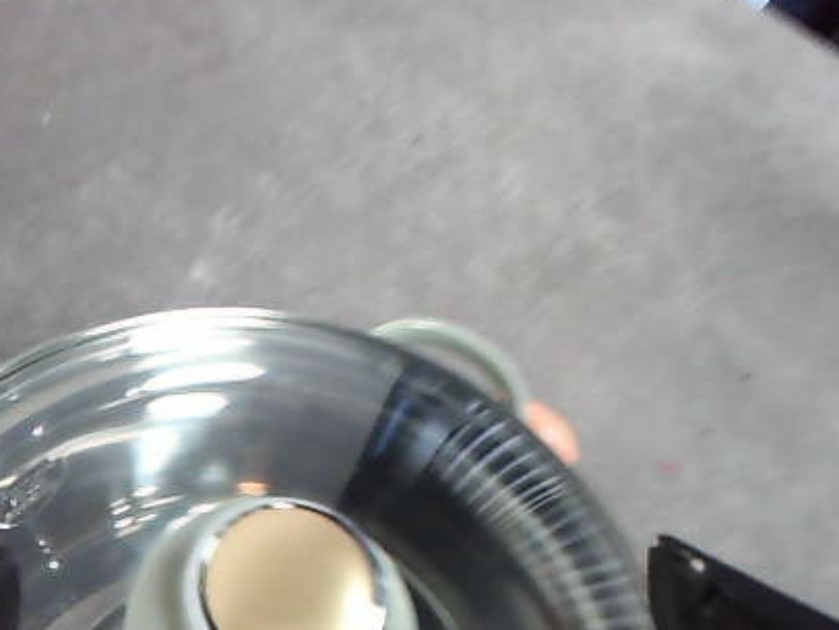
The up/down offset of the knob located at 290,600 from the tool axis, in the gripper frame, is 5 centimeters down.
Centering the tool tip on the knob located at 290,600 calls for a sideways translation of 1 centimeter to the left.
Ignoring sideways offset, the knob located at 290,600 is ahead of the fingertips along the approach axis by 6 centimeters.
